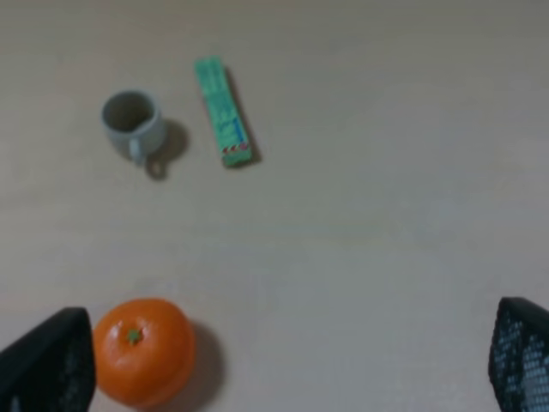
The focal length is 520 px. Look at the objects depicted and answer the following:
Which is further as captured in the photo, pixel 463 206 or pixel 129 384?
pixel 463 206

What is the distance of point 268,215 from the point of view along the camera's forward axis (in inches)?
18.38

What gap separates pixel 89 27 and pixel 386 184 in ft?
1.221

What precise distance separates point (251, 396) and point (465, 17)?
0.466 meters

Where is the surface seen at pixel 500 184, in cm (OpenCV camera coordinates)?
(20.4, -2.0, 48.1)

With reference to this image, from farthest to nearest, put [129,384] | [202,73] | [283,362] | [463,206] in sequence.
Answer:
[202,73]
[463,206]
[283,362]
[129,384]

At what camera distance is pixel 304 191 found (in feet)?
1.572

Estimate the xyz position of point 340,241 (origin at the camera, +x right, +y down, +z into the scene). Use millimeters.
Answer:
(56, 30, 453)

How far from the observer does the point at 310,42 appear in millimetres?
574

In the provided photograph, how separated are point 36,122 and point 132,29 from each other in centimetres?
15.1

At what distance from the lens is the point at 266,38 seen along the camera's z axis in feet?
1.893

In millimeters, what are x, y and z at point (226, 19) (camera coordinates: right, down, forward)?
(-56, -211, 592)

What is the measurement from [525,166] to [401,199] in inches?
4.85

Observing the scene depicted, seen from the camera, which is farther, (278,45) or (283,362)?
(278,45)

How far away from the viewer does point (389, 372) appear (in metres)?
0.397

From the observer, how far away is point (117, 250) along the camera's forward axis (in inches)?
17.78

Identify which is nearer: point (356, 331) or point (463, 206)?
point (356, 331)

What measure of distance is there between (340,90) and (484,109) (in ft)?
0.470

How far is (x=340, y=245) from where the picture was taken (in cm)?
45.2

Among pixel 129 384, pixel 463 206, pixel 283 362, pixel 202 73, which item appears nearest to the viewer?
pixel 129 384

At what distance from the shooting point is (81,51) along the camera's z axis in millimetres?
569

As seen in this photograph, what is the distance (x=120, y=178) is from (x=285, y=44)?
0.232 meters

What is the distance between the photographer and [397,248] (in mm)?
450
